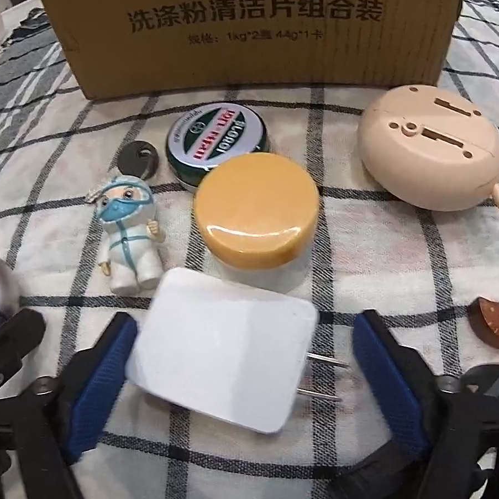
> If you faced the camera, which of your ears, left or right, would be farther from the beige round toy?
A: right B: left
A
> Would the horizontal pixel coordinate of the centre be smaller than that of the beige round toy?
A: no B: yes
B
> If the key at 137,156 must leave the photo by the nearest side, which way does it travel, right or left?
A: left B: right
A
> Which direction, left or right, should a viewer glance to move from the key at 137,156 over to the yellow-lidded jar in this picture?
A: left B: right
B
> If the photo were read like a map with north at the top, which of the white charger or the beige round toy would be further south?
A: the white charger B: the beige round toy
A
> With image rows numbered from the top starting at zero, is the row number of the beige round toy larger than that of the white charger?
A: no B: yes
A
